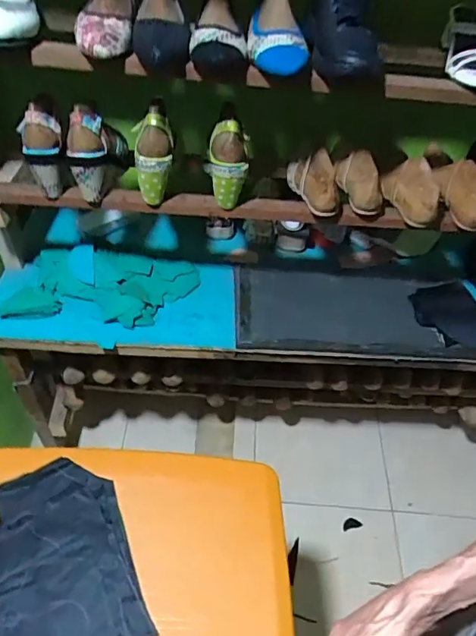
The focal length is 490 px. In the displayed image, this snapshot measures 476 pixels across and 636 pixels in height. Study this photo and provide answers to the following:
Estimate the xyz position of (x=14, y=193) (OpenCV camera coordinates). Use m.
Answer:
(-0.396, -0.220, 0.872)

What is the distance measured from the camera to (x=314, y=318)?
106.5cm

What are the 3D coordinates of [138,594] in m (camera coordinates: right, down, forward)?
(-0.122, 0.337, 0.599)

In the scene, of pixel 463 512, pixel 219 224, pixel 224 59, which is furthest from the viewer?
pixel 463 512

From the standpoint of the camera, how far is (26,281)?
1.064m

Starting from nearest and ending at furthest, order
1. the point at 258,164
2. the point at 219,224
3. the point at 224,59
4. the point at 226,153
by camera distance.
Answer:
1. the point at 224,59
2. the point at 226,153
3. the point at 258,164
4. the point at 219,224

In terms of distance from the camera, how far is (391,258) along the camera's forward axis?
1241 millimetres

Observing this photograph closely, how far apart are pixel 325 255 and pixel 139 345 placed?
1.703ft

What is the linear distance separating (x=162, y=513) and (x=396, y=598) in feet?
1.085

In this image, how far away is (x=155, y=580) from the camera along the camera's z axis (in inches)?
24.23

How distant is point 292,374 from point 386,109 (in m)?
0.644

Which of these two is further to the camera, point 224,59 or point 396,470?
point 396,470

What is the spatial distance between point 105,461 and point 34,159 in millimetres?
495

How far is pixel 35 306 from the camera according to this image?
1018 millimetres

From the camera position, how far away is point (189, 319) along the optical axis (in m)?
1.051

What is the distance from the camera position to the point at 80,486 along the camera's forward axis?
0.686 metres

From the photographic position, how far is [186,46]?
67.9 cm

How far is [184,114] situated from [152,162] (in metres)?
0.341

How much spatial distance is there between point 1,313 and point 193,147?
0.597m

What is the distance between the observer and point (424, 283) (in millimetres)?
1181

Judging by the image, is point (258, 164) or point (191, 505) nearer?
point (191, 505)

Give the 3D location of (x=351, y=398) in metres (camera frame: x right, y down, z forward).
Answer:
(0.331, 0.236, 1.433)

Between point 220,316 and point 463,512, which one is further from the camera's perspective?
point 463,512
